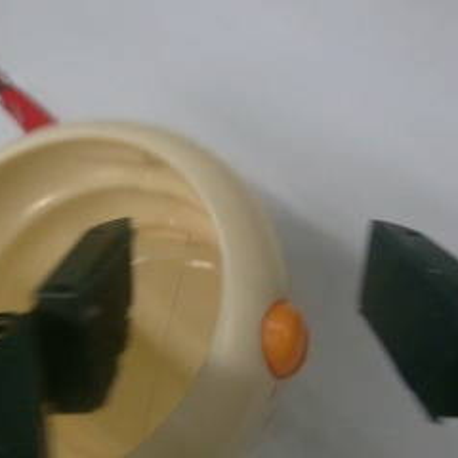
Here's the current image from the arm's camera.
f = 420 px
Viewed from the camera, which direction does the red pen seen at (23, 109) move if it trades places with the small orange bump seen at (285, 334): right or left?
Right.
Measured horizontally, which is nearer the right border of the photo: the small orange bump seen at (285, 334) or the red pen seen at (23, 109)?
The small orange bump.
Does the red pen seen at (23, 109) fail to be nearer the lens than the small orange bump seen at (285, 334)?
Yes.
